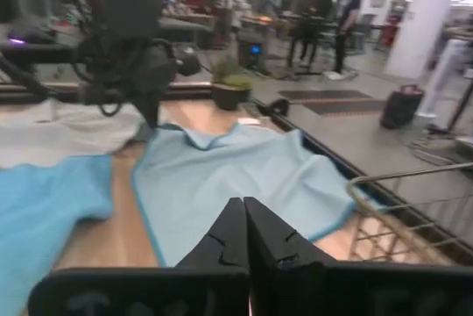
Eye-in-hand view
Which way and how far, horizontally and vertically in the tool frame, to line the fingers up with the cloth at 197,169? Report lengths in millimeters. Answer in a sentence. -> The gripper should go 33 mm left and 116 mm down.
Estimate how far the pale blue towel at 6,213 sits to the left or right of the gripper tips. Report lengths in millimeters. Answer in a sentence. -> That's 248 mm left.
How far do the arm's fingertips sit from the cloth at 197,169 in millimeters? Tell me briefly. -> Approximately 340 mm.
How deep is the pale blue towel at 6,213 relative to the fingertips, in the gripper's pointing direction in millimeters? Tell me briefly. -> About 186 mm, forward only.
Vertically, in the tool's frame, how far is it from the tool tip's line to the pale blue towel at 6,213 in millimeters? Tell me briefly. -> Target offset 116 mm down.
